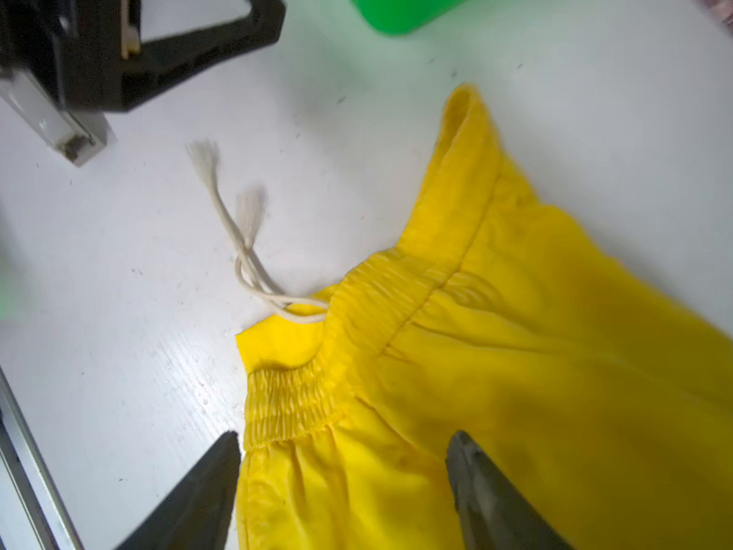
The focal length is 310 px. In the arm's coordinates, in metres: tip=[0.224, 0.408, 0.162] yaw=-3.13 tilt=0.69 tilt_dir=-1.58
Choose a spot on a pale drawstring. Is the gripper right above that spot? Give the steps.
Pale drawstring: at (245, 257)
Where the gripper would land: (339, 395)
Gap right in the picture ≈ -0.076 m
Gap up in the picture ≈ 0.094 m
Picture right, in the arm's axes = (cos(yaw), sin(yaw)) = (cos(-3.13), sin(-3.13)) = (-1.000, -0.012)
Picture up, in the arm's axes = (-sin(yaw), cos(yaw)) = (0.012, -1.000)
Move = gap right × picture right + gap up × picture up = -0.076 × (-1.000, -0.012) + 0.094 × (0.012, -1.000) = (0.077, -0.093) m
New position = tip + move = (0.224, 0.408) + (0.077, -0.093) = (0.301, 0.315) m
Length of the move = √(0.077² + (-0.093)²) = 0.121 m
Lined up (within 0.02 m)? 0.121 ≥ 0.02, so no
